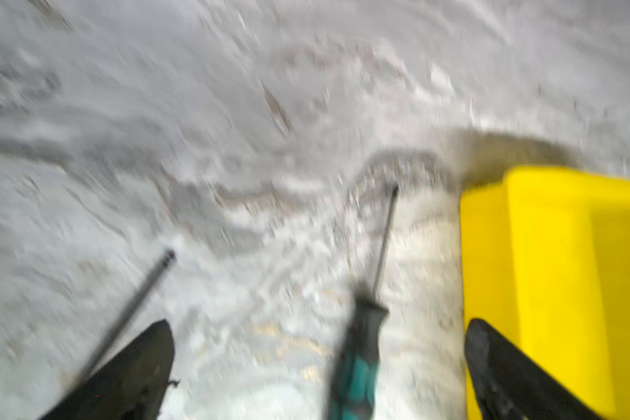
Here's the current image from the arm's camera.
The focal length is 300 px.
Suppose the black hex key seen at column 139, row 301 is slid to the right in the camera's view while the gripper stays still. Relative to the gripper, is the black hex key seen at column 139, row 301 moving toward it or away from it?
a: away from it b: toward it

b

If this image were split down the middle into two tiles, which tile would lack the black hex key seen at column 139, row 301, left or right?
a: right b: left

a

